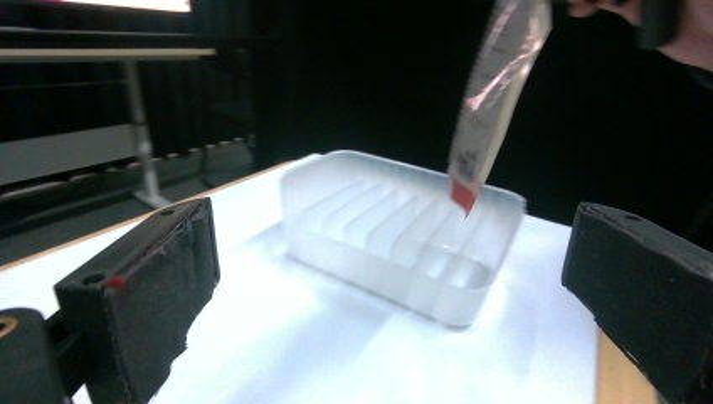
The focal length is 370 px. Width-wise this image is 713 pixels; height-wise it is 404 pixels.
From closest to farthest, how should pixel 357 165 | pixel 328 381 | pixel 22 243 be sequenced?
pixel 328 381 → pixel 357 165 → pixel 22 243

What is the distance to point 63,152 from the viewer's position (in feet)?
4.900

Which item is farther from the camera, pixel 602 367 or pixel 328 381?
pixel 602 367

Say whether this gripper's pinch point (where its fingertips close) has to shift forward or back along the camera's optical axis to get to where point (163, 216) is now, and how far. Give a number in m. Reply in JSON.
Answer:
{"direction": "back", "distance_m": 0.034}

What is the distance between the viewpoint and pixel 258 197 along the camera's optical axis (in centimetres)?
53.8

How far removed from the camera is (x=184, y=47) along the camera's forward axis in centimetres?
119.8

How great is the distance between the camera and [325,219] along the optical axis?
0.370 m

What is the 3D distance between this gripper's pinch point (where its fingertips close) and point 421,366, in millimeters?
219

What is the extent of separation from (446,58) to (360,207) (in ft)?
2.187

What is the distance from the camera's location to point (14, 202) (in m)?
1.731

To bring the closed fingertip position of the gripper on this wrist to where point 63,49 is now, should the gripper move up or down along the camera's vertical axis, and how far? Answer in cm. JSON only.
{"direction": "up", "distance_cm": 41.1}

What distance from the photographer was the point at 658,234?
73 mm

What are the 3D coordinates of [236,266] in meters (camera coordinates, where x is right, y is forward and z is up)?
(-0.128, 0.386, -0.068)

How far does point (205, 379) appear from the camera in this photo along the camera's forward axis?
264 mm

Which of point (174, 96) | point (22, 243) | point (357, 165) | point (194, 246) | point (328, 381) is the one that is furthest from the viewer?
point (174, 96)

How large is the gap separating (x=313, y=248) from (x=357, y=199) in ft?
0.259

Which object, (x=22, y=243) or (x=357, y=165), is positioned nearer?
(x=357, y=165)

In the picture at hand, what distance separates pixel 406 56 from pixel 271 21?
2.295 feet

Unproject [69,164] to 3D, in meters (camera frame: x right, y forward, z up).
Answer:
(-1.210, 1.526, 0.161)

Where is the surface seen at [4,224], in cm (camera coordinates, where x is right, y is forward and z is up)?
(-152.0, 156.4, -9.6)

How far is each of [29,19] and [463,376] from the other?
2.093 metres

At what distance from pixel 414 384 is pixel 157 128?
2448 millimetres

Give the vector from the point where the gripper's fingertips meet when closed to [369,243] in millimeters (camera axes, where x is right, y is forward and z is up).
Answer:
(2, 227, -31)

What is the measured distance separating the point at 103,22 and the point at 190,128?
2.717 feet

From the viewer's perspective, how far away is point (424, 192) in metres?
0.441

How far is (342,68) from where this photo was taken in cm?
119.9

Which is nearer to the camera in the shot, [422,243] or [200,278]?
[200,278]
